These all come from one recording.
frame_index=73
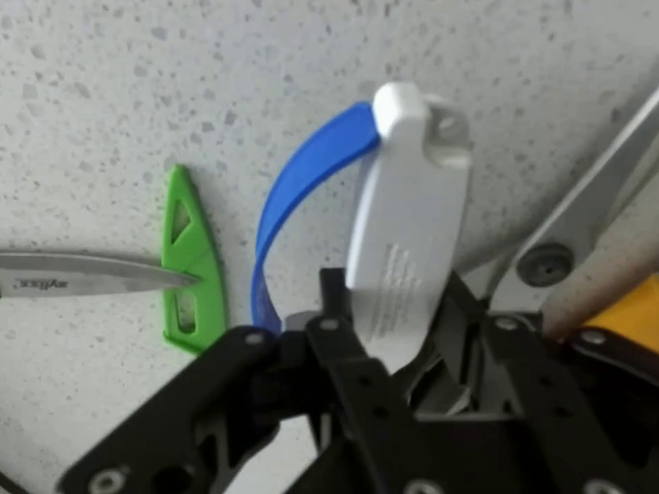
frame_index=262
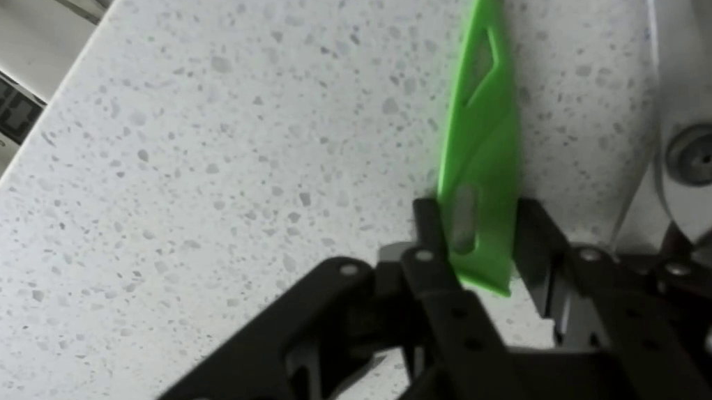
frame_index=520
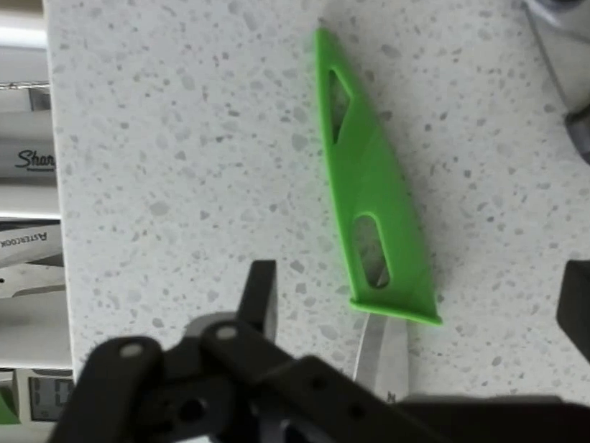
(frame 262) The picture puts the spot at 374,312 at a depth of 12 cm.
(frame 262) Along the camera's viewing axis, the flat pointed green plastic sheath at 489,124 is 15 cm out.
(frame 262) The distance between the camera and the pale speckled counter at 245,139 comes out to 16 cm.
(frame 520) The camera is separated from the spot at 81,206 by 17 cm.
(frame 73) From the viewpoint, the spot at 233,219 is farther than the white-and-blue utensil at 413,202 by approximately 5 cm.
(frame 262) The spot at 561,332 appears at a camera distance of 13 cm.
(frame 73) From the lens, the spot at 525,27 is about 14 cm away.
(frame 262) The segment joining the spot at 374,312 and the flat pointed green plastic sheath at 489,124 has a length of 7 cm.
